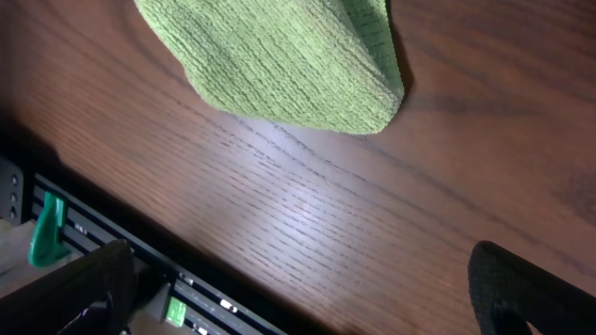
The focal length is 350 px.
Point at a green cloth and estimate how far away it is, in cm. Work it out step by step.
Position in the image: (268, 18)
Opposite edges: (164, 42), (391, 42)
Span in pixels = 391 - 164 = 227 px
Actual span ≈ 13.5 cm
Depth = focal length * actual span / span in pixels = 350 * 13.5 / 227 = 20.8 cm
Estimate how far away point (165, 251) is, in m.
0.284
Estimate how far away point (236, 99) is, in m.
0.216
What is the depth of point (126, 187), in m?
0.305
